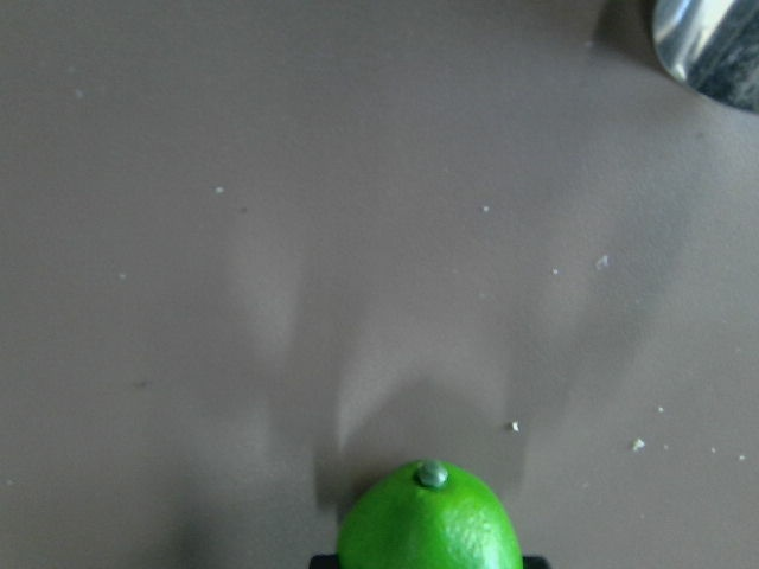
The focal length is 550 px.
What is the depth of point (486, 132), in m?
0.136
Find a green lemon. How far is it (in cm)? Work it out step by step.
Location: (431, 516)
Edges: (348, 515), (505, 515)
Apparent size = 505 - 348 = 157 px
Actual size ≈ 4.2 cm
Distance from the camera = focal length × actual size / apparent size = 550 × 4.2 / 157 = 14.7 cm
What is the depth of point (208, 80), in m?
0.127
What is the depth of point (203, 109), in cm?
12.9
